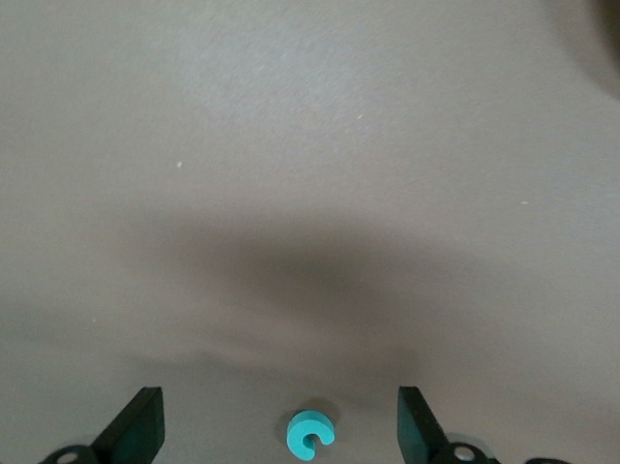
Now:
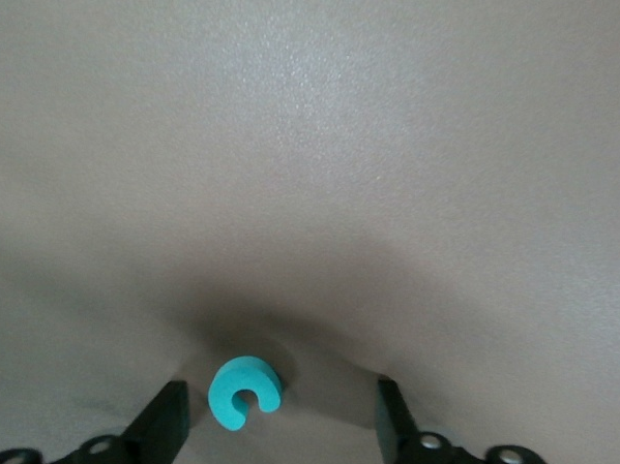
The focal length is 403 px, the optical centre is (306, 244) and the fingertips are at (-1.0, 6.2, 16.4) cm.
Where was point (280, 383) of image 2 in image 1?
[331, 423]
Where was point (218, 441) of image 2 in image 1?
out of view
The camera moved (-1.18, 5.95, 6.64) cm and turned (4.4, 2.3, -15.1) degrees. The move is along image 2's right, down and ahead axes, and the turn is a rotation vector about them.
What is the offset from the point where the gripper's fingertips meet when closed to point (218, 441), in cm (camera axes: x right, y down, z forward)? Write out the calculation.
In image 1: out of view, so can't triangulate
Depth ≈ 14.8 cm
Right of the camera = (x − centre x) × depth / focal length = (218 − 306) × 14.8 / 403 = -3.2 cm
Down from the camera = (y − centre y) × depth / focal length = (441 − 244) × 14.8 / 403 = 7.2 cm
From the fingertips = (right, down, depth) − fingertips = (-3.2, 7.2, 14.8) − (-1.0, 6.2, 16.4) = (-2.2, 1.0, -1.6) cm
Between the fingers? maybe
